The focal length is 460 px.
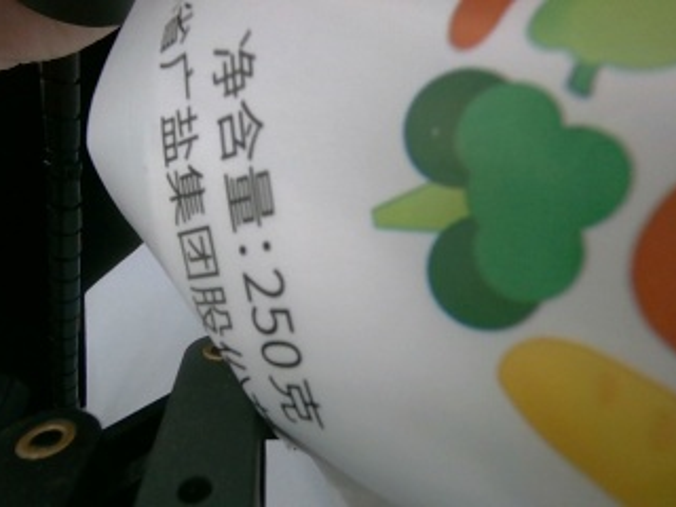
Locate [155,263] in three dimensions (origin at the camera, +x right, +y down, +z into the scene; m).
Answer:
(-0.155, 0.008, 0.381)

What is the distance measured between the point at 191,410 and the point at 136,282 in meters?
0.331

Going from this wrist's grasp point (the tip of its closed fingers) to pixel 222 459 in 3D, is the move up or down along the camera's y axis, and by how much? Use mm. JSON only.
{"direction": "down", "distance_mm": 24}

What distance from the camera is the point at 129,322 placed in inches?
13.23

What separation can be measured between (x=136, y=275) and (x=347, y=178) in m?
0.370

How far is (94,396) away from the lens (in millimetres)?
297

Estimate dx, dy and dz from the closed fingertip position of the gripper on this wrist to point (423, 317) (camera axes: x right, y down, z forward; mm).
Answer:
(7, 1, -56)

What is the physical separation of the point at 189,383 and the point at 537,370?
0.195 ft

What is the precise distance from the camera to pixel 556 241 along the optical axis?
0.049 meters

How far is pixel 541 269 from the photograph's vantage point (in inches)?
1.96

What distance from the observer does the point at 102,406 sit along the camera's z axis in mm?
283

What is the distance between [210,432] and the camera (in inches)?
2.85

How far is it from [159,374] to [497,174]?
10.64 inches

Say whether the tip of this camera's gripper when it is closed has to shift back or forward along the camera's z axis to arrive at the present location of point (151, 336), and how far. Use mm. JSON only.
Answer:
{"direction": "forward", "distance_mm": 196}

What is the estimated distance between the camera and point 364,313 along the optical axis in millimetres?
59

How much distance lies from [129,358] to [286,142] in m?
0.292

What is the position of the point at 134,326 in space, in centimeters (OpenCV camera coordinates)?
(-15.0, 5.3, 32.9)

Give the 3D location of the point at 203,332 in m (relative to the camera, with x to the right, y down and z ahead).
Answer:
(-0.084, 0.049, 0.282)

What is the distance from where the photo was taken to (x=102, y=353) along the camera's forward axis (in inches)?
12.81

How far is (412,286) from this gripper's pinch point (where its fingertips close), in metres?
0.057

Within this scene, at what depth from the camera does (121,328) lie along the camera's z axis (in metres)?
0.336
